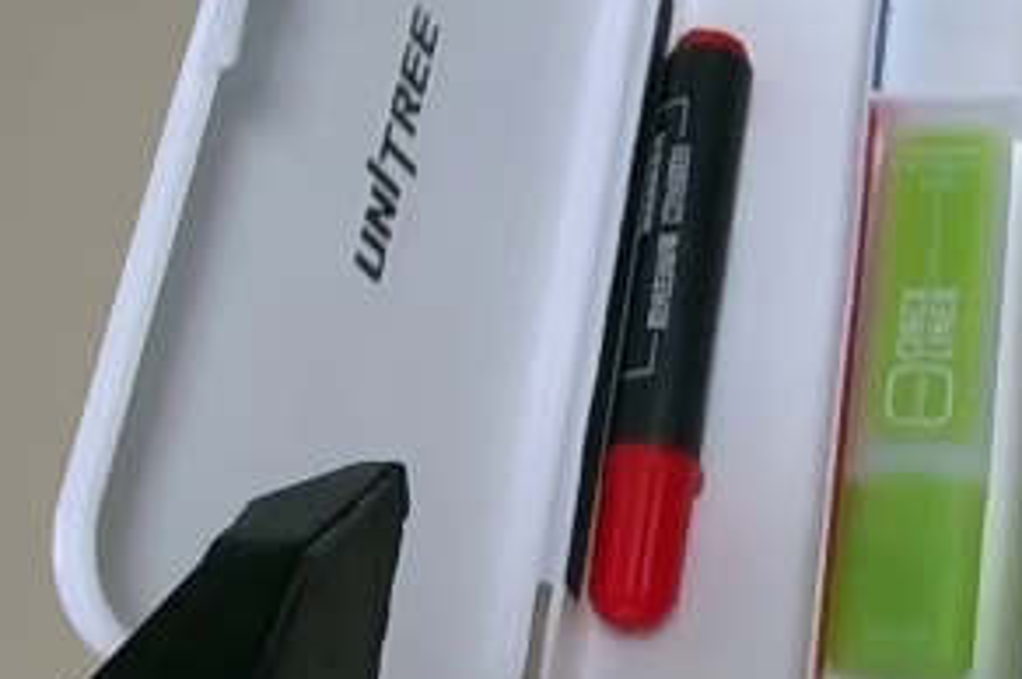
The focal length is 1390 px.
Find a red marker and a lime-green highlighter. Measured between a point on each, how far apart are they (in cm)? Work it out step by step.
Red marker: at (649, 481), depth ≈ 25.0 cm
Lime-green highlighter: at (922, 411), depth ≈ 24.5 cm
Gap in the image plane ≈ 5.0 cm
Depth gap = 25.0 - 24.5 = 0.5 cm
Distance = √(gap in the image plane² + depth gap²) = √(5.0² + 0.5²) = 5.0 cm
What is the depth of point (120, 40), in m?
0.34
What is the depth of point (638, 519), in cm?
24.9
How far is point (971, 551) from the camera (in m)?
0.24
